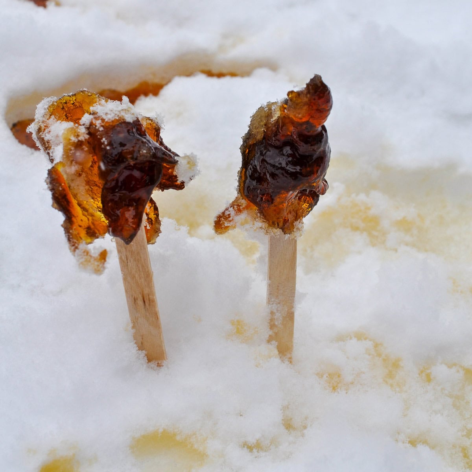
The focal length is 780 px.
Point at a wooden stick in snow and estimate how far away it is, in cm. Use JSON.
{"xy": [141, 296], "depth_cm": 27.3}
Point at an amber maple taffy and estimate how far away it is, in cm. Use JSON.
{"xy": [283, 190], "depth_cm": 25.3}
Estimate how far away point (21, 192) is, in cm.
35.5
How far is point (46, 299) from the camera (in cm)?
30.5
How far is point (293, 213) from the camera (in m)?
0.266
